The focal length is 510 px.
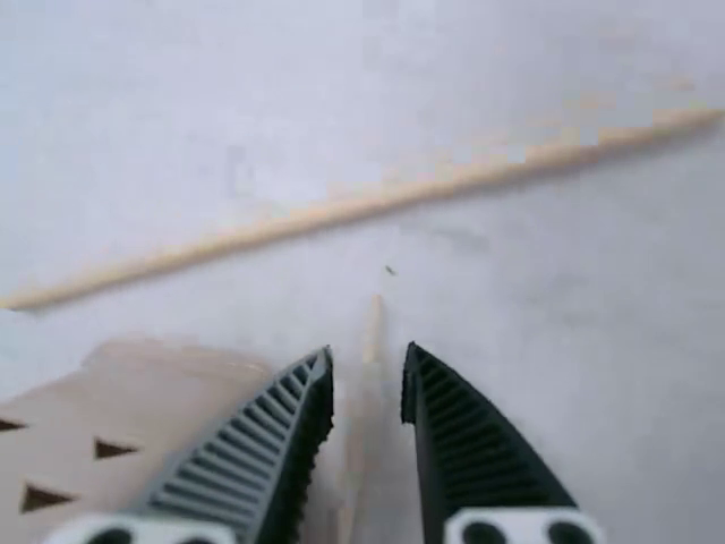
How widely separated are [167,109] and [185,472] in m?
0.085

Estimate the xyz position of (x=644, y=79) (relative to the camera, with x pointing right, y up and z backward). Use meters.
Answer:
(0.056, 0.039, -0.103)

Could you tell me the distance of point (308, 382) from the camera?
111 mm

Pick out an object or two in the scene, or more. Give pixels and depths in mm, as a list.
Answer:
- blurred pale stick (375, 338): 130 mm

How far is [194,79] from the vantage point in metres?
0.122

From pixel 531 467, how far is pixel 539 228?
2.03 inches

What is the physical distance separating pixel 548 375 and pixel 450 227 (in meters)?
0.043

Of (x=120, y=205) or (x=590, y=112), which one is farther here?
(x=120, y=205)

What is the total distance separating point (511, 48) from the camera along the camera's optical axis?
0.350 ft

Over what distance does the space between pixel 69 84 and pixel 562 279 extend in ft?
0.424

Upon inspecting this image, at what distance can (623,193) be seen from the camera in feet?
0.359

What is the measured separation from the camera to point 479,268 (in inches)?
4.71

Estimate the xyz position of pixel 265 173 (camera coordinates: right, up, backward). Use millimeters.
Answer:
(-24, 25, -125)

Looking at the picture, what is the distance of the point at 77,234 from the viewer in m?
0.140

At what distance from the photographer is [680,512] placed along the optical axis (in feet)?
0.407

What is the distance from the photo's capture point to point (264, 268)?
0.131 m
